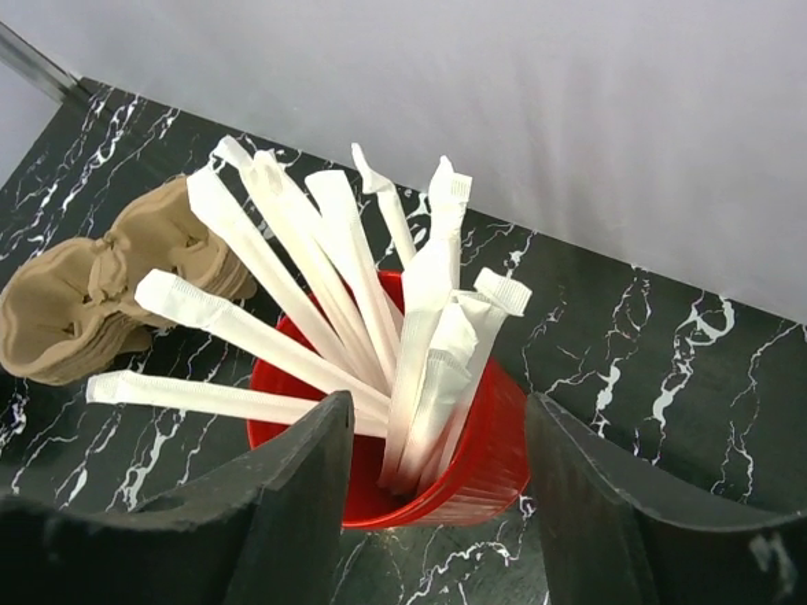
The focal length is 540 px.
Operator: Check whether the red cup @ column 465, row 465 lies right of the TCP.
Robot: yes
